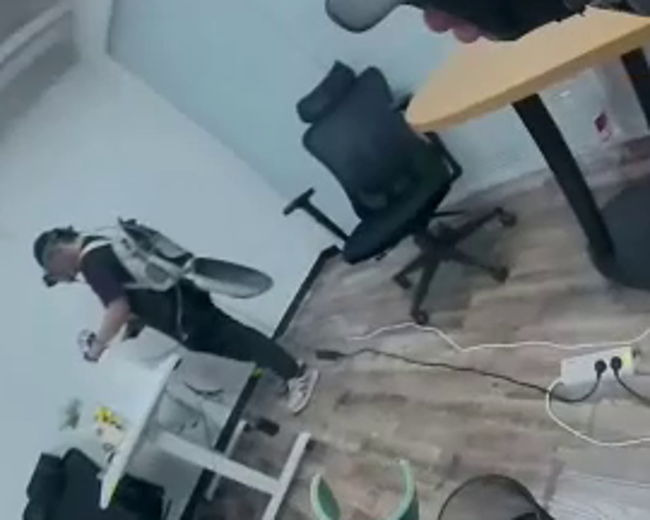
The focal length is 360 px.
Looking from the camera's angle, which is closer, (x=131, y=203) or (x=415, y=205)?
(x=415, y=205)

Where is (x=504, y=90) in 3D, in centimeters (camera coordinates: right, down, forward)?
(27.0, -28.8, 55.2)

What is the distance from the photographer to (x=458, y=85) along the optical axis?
790 mm

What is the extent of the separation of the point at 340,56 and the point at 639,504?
6.962 feet

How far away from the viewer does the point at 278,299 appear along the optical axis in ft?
9.49

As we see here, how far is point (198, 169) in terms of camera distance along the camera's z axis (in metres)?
2.76

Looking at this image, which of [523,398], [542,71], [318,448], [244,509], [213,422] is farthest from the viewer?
[213,422]

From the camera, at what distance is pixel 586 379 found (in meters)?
0.75

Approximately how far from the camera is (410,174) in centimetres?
173.2

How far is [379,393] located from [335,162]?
1.15 meters

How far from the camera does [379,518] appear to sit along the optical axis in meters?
0.96

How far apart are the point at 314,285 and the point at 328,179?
0.89 meters

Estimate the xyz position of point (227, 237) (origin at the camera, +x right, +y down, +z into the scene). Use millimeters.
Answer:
(-711, -181, 2772)

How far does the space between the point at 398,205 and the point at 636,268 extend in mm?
896

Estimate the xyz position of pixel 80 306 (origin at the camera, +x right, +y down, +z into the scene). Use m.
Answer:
(-1.611, 0.214, 2.263)

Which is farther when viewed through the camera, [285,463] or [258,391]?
[258,391]

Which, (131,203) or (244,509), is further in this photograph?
(131,203)

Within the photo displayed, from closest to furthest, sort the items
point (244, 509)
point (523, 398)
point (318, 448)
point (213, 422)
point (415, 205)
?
point (523, 398), point (415, 205), point (318, 448), point (244, 509), point (213, 422)

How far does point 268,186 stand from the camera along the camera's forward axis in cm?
298.6

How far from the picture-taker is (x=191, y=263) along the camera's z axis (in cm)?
185.1

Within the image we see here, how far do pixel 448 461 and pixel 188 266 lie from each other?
1.50 meters

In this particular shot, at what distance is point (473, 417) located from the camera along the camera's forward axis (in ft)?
3.21

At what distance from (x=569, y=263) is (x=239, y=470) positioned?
153.0cm
